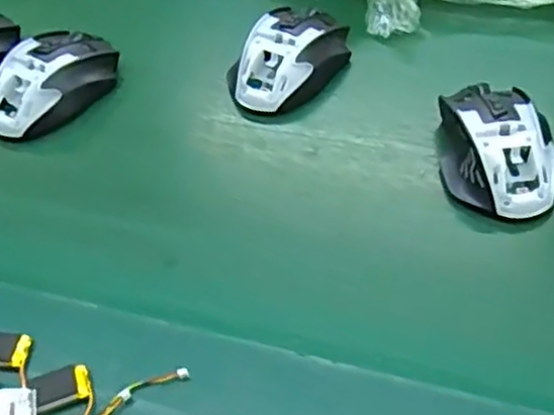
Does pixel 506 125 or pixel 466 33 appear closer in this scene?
pixel 506 125

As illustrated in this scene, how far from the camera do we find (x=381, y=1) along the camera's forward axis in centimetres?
59.9

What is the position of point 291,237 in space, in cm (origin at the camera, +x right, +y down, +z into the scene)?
(1.0, 2.1, 48.3)

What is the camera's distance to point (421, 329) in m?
0.469

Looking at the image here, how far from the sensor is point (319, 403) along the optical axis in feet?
1.222

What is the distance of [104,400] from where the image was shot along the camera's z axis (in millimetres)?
391

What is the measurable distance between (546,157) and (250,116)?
8.57 inches

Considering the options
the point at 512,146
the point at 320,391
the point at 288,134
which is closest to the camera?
the point at 320,391

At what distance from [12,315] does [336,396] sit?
20.5 centimetres

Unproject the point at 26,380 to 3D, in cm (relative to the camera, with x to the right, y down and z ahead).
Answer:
(-14.3, 9.9, 40.4)

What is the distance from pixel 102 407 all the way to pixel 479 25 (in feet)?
1.435

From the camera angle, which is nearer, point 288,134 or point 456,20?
point 288,134

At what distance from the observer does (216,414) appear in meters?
0.374

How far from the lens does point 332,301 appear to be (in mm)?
469

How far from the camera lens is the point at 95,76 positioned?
57.1cm

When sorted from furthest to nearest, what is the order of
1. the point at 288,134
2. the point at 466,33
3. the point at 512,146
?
the point at 466,33 → the point at 288,134 → the point at 512,146

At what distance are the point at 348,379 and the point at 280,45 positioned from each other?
27.4 cm

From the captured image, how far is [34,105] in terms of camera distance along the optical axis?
545 millimetres

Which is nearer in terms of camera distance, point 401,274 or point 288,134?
point 401,274

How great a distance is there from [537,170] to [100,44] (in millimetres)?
363

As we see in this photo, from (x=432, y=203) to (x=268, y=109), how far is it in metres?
0.148

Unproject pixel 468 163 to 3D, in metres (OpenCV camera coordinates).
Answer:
(0.127, -0.029, 0.462)

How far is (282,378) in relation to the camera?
380 mm
